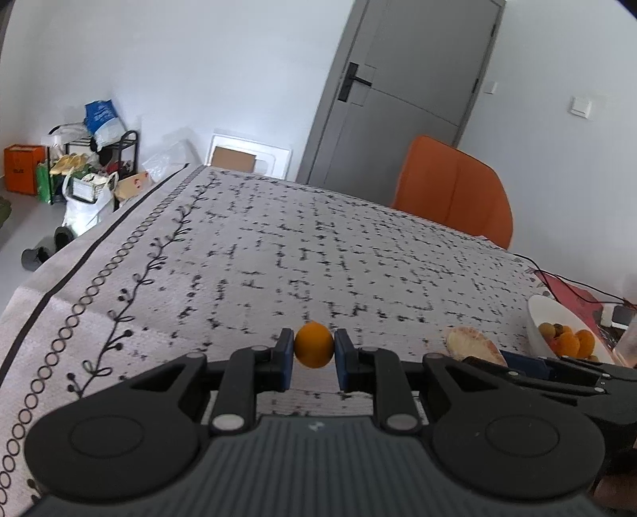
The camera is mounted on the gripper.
1. Hey, which is nearer the camera, the patterned tablecloth seen at column 302, row 254 or the small orange fruit seen at column 313, row 345? Tell me briefly.
Looks like the small orange fruit.
2. Has the grey door seen at column 402, row 91 got more than 100 centimetres of space between it and the camera? True or false?
true
3. In this image, which is closer: point column 125, row 119 or point column 121, row 304? Tell me briefly.
Point column 121, row 304 is the nearer one.
4. Which of point column 344, row 158 and point column 225, row 79 is at the front, depth-wise? Tell me briefly.
Point column 225, row 79 sits closer.
5. So how far away from us is point column 385, row 109 in this picture? Give it in cm. Tell me briefly.
Around 149 centimetres.
6. Find the distance between the grey door seen at column 402, row 91 and the patterned tablecloth seen at column 302, row 254. Give it in cm. Tell me briefly.
Approximately 158 centimetres.
7. What is the distance between the camera and point column 353, row 19? Give it in cm. Tell me briefly.
The camera is 117 centimetres from point column 353, row 19.
